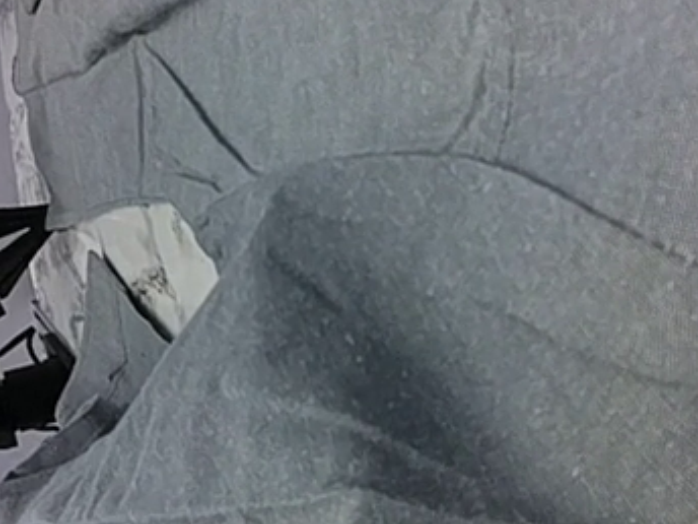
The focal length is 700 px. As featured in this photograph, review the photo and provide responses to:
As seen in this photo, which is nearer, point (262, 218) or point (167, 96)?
point (262, 218)

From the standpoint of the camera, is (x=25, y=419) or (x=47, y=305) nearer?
(x=25, y=419)

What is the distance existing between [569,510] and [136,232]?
273 mm

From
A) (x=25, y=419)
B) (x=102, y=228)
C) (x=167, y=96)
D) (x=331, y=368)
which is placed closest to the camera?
(x=331, y=368)

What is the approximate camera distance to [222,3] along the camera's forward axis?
8.07 inches

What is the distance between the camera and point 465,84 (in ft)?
0.430

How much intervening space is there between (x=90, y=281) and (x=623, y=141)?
1.285 ft

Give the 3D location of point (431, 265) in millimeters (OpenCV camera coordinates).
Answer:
(17, 1, 148)

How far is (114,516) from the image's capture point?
0.198 metres

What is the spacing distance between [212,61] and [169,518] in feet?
0.460

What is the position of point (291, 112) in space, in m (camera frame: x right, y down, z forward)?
(-0.015, -0.040, 0.184)

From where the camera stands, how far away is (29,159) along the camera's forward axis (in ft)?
2.106

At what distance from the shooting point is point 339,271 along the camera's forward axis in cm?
17.0

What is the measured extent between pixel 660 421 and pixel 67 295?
54.0 cm

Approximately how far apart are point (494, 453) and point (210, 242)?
14.6 centimetres

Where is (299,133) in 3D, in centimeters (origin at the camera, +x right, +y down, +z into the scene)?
(-1.3, -3.4, 18.4)

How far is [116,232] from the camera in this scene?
0.374m

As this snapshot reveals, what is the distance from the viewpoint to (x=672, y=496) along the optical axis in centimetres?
10.3

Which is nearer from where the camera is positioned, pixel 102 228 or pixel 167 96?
pixel 167 96

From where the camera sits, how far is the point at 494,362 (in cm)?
13.5

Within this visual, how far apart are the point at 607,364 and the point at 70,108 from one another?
37.7 centimetres

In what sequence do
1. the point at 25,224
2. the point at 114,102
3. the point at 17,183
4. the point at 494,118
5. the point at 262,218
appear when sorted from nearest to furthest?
1. the point at 494,118
2. the point at 262,218
3. the point at 114,102
4. the point at 25,224
5. the point at 17,183

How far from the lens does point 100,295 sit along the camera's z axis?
0.414 m
